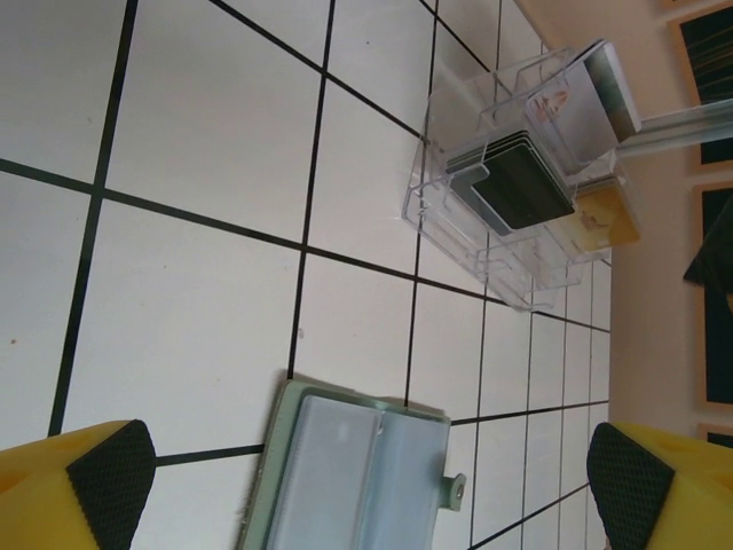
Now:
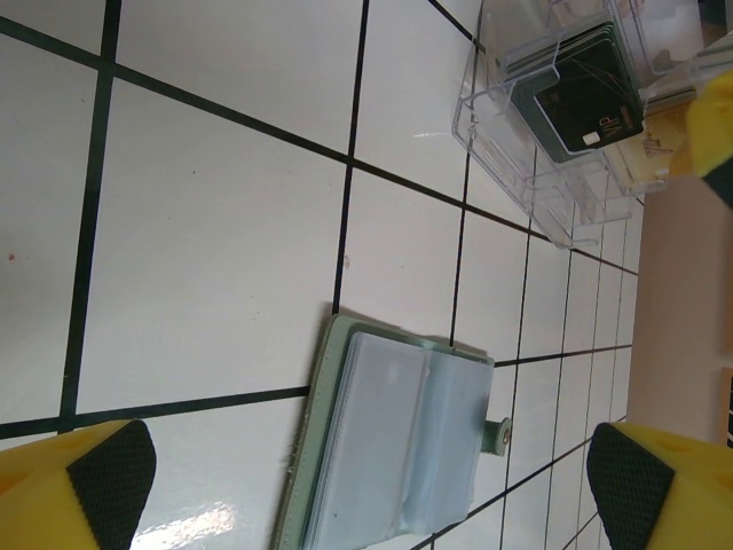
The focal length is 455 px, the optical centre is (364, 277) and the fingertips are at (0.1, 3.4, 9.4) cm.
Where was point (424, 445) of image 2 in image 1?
[377, 499]
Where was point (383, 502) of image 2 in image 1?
out of view
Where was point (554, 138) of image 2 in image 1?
[496, 219]
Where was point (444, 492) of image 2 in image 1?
[399, 544]
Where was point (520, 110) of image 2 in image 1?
[462, 197]
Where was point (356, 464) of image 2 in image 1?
[307, 516]
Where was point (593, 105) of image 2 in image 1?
[525, 193]
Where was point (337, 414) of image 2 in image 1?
[288, 470]
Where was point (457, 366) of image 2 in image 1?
[409, 425]
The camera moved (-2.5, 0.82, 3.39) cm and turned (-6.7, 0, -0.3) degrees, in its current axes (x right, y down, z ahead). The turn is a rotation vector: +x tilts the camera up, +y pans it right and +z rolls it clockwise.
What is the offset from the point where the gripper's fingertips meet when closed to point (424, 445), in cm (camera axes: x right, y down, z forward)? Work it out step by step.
Same point in image 1: (377, 499)
Lens distortion: small
Corrected for the turn = (377, 499) rotated by (6.7, 0, 0.3) degrees = (375, 436)
Parallax in x = 375 - 424 = -49 px
Pixels from centre = 375 - 364 = 11 px
Depth = (focal length * move right - pixels from centre * move ahead) / parallax = (455 * (-2.5) - 11 * 3.39) / (-49) = (-1137.5 - 37.29) / (-49) = -1174.79 / (-49) = 24.0 cm
Right of the camera = (x - centre x) * depth / focal length = (424 - 364) * 24.0 / 455 = 3.2 cm
Down from the camera = (y - centre y) * depth / focal length = (445 - 277) * 24.0 / 455 = 8.9 cm
Offset = (right, down, depth) - fingertips = (3.2, 8.9, 24.0) - (0.1, 3.4, 9.4) = (3.1, 5.5, 14.6) cm
Would the fingertips close on that exact spot? no
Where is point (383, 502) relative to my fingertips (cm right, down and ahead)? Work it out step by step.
Same point in image 1: out of view, so can't triangulate
Depth by eye: about 21.4 cm
Right of the camera = (x - centre x) * depth / focal length = (383 - 364) * 21.4 / 455 = 0.9 cm
Down from the camera = (y - centre y) * depth / focal length = (502 - 277) * 21.4 / 455 = 10.6 cm
Offset = (right, down, depth) - fingertips = (0.9, 10.6, 21.4) - (0.1, 3.4, 9.4) = (0.8, 7.2, 12.0) cm
Would the fingertips close on that exact spot? no
